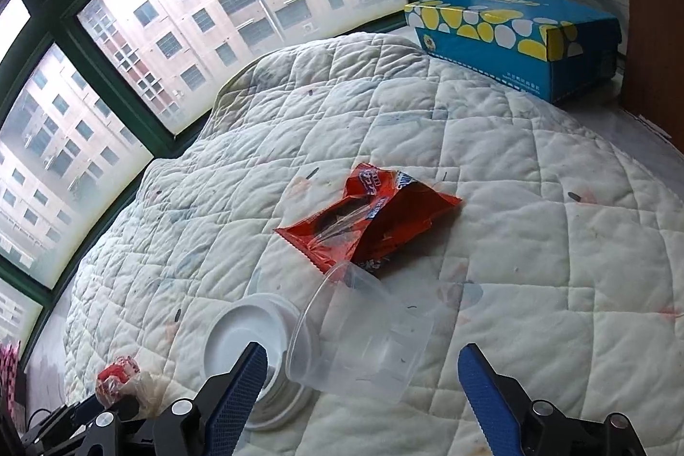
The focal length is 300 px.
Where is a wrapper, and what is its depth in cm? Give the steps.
Pixel: (360, 223)
Edges: (311, 262), (415, 180)
Span in pixels = sqrt((415 - 311)^2 + (262 - 180)^2) = 132 px
Actual span: about 8.0 cm
Distance = focal length * actual span / span in pixels = 300 * 8.0 / 132 = 18.2 cm
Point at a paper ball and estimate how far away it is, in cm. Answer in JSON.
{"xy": [120, 379], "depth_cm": 17.1}
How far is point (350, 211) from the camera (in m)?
0.188
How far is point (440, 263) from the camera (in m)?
0.172
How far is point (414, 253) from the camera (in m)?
0.180
